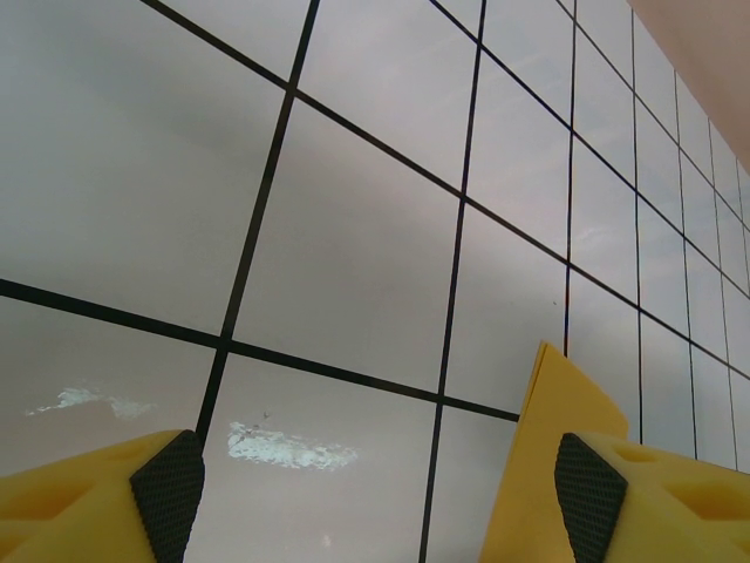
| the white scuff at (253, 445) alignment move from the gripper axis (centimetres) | 4 to the left, then 4 down |
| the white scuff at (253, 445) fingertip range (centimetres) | 7 |
